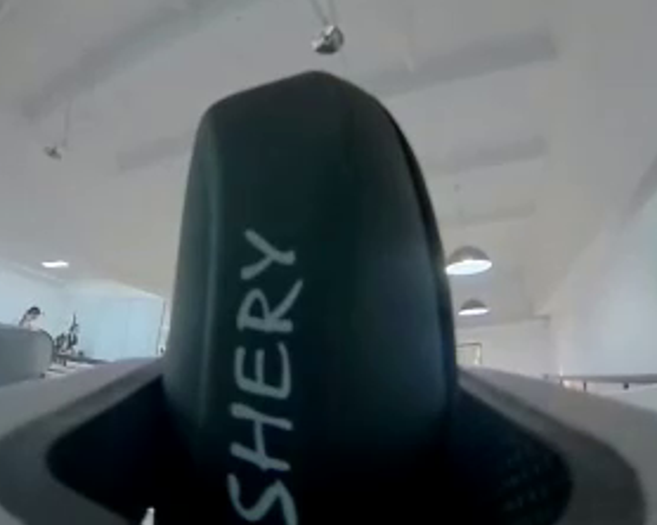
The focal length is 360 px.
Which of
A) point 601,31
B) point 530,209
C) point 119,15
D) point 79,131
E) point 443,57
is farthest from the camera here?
point 530,209

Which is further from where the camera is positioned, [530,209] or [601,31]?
[530,209]

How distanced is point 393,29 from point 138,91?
276.4 cm

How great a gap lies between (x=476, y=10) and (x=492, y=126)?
1599 mm

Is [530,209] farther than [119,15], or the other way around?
[530,209]

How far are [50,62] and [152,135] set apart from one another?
5.117 feet

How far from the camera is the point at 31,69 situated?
2713 mm

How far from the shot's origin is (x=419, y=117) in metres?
3.660

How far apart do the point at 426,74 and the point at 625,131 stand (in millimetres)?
1877

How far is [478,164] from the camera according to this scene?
4341 mm

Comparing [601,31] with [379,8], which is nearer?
[601,31]

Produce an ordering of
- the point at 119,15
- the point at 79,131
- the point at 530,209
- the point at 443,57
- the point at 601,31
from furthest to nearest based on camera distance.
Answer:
1. the point at 530,209
2. the point at 79,131
3. the point at 443,57
4. the point at 119,15
5. the point at 601,31

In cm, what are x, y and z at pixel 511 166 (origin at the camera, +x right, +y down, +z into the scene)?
(243.5, -118.1, 429.1)

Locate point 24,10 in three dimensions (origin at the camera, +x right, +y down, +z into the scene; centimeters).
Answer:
(-273.3, -210.5, 200.1)

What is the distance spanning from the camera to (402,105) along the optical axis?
136.58 inches

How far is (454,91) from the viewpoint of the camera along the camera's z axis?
3.232 meters

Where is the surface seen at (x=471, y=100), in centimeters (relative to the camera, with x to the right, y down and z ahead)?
(155.5, -166.7, 337.5)

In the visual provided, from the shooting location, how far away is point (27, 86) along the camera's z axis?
2.942m

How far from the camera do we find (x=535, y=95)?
322.6cm

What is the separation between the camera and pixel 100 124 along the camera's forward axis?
12.193 ft

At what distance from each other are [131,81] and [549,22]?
4203 millimetres

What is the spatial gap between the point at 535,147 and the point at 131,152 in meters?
5.449

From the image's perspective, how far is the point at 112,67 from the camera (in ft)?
8.969
